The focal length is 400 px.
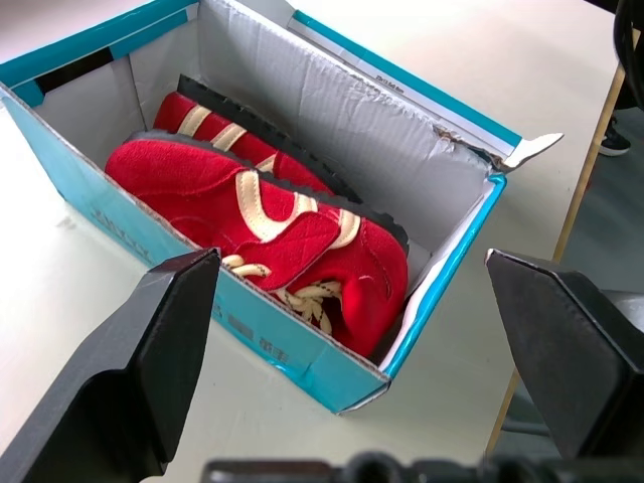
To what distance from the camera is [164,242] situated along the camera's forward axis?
150 millimetres

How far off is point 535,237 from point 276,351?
19.8cm

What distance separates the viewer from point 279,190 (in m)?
0.19

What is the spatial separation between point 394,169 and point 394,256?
59 millimetres

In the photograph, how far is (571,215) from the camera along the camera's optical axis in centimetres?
28.6

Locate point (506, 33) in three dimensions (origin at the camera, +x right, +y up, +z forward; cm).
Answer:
(18.8, 21.4, 39.8)

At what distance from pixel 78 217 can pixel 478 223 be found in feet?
0.65

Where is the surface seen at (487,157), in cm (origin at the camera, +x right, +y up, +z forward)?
(7.7, 4.0, 18.3)

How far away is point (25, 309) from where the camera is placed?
181 mm

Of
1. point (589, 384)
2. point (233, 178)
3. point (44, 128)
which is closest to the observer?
point (589, 384)

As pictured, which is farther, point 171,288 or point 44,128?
point 44,128

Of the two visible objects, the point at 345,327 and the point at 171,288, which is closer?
the point at 171,288

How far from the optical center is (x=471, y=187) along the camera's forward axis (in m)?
0.20

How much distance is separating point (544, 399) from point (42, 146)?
196mm

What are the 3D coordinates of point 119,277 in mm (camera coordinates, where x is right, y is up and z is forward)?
(-101, -17, 197)

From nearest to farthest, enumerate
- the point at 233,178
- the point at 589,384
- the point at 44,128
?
1. the point at 589,384
2. the point at 44,128
3. the point at 233,178

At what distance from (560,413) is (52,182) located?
0.23 meters

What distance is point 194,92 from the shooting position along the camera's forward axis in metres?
0.22

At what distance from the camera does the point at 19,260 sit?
0.626ft

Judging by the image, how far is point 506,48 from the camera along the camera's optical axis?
0.38 m

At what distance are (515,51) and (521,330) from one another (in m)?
0.39

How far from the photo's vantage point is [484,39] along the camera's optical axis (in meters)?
0.39
